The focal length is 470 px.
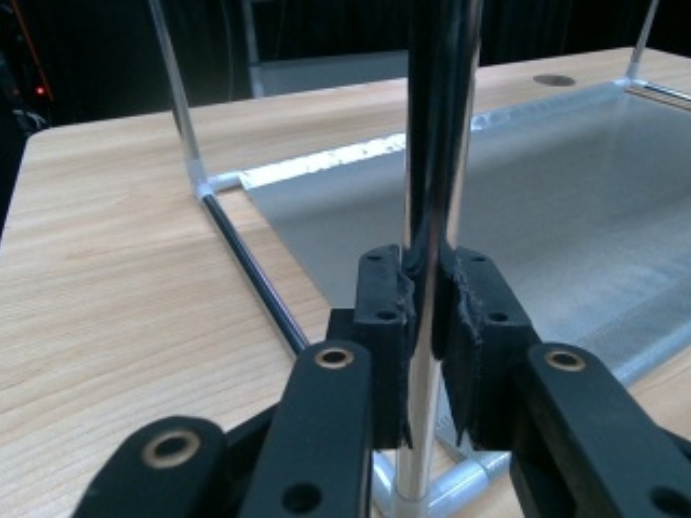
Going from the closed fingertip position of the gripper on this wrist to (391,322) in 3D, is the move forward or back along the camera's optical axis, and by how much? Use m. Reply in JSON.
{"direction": "back", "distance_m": 0.035}

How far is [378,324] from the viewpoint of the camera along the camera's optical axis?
0.08m

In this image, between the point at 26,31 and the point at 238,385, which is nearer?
the point at 238,385

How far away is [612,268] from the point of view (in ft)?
0.83

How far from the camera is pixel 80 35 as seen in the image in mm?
1583

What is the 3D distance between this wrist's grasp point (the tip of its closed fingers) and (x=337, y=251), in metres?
0.17

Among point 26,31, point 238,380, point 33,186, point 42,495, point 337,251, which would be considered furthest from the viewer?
point 26,31

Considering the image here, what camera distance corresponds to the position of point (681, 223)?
28.8 centimetres

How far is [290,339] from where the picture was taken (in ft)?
0.72

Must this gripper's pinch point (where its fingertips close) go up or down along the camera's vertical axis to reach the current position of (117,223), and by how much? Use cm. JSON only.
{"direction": "up", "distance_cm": 3.1}

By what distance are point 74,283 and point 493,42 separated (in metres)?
2.33

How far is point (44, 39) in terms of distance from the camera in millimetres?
1622

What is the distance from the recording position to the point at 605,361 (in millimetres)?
201

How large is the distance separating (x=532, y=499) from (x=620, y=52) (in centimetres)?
78.8

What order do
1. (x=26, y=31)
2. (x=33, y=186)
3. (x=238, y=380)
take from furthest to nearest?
1. (x=26, y=31)
2. (x=33, y=186)
3. (x=238, y=380)

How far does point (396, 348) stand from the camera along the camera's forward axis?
7.9 centimetres

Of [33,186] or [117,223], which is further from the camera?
[33,186]

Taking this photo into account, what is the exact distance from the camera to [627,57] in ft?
2.10

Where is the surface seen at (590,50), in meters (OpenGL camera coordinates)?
(0.750, 0.639, -1.380)

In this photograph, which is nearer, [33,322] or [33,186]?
[33,322]

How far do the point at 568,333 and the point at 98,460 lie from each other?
0.20m

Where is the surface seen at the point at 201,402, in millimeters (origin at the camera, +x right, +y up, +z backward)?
(-58, -59, -195)

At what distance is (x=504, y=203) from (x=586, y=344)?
0.13 meters

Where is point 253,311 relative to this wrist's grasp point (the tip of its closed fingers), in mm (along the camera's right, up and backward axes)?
(-63, -19, -126)

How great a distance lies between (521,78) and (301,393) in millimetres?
591

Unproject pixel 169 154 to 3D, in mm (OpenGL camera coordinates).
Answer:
(-145, 87, -398)
